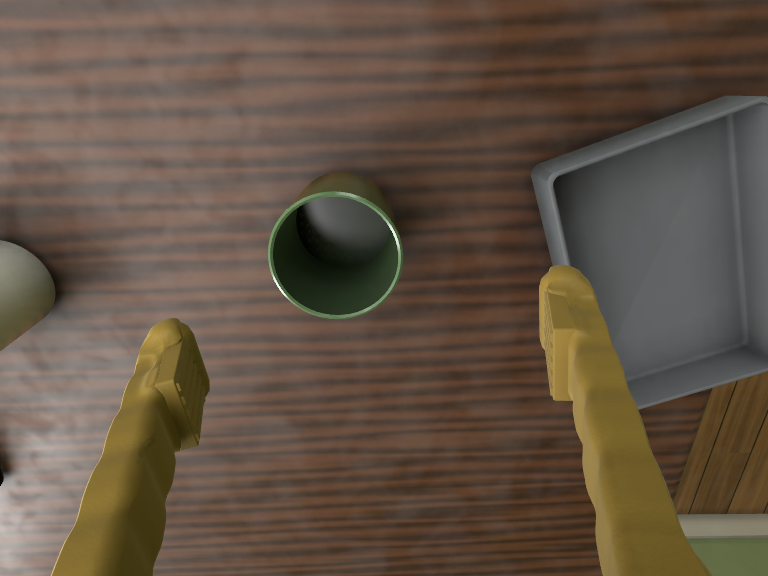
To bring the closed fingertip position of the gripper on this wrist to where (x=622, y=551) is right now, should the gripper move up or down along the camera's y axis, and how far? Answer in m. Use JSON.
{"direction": "down", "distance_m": 0.026}

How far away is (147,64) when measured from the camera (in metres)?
0.321

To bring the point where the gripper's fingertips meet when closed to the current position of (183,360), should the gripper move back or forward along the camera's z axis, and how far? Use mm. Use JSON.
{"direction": "back", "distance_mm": 24}

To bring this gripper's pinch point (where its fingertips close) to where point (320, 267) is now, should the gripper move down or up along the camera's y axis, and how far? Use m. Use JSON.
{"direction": "up", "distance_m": 0.031}

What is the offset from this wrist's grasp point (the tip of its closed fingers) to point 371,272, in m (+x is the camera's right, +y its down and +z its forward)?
(-0.003, -0.027, 0.172)

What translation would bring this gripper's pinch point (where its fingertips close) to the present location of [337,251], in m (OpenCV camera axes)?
(-0.031, -0.044, 0.194)

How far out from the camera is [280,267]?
11.80 inches

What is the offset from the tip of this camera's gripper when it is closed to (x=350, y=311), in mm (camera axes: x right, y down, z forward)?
(-16, 0, 128)

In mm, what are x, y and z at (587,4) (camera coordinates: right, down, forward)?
(136, -189, 314)

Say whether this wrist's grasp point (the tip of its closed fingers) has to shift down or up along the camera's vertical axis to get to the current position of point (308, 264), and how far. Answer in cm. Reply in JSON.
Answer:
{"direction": "up", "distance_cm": 3.3}

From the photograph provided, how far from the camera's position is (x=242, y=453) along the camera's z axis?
45.4cm

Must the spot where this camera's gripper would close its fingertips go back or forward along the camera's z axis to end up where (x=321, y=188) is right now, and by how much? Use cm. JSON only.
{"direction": "forward", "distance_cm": 10.8}

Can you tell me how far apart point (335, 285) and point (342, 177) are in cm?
7.7

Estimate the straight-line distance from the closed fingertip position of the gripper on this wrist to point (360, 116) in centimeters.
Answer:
21.3

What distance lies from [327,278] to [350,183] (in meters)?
0.080

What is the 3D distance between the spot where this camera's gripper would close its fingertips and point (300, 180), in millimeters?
211

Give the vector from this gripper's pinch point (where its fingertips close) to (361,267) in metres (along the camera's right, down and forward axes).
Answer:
(-0.012, -0.032, 0.193)

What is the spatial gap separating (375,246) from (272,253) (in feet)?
0.347

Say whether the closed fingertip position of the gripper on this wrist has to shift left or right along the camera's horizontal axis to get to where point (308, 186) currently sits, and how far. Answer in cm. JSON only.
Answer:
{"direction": "left", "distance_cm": 4.6}

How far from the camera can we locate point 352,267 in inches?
14.74
